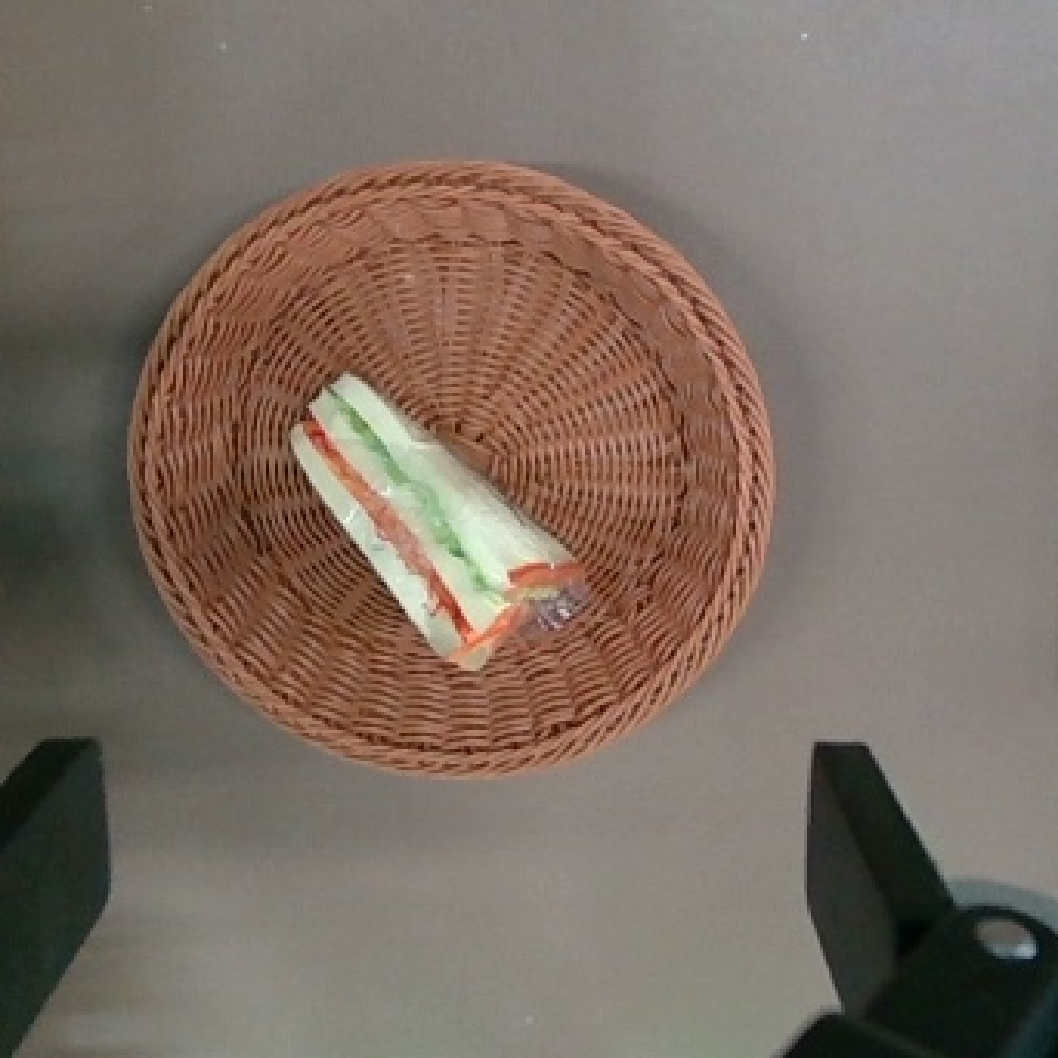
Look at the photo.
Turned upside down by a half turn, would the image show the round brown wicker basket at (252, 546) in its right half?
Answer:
yes
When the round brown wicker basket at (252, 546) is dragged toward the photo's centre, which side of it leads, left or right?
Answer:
right
